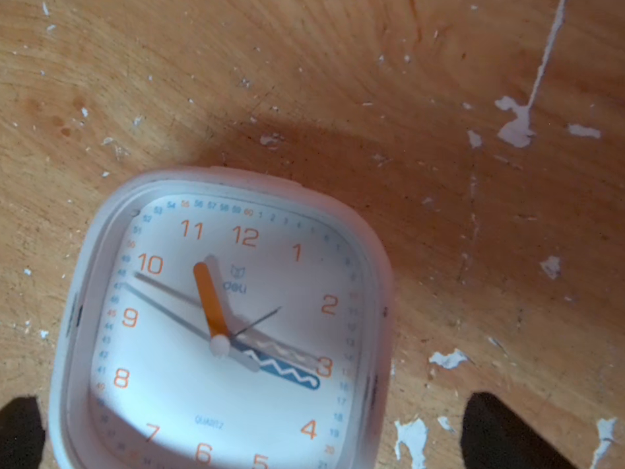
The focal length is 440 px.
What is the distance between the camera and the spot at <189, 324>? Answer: 12.2 centimetres
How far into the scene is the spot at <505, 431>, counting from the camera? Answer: 9.5 centimetres
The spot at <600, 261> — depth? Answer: 16.4 centimetres
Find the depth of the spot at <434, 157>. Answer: 16.0 centimetres
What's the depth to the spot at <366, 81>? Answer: 15.7 centimetres
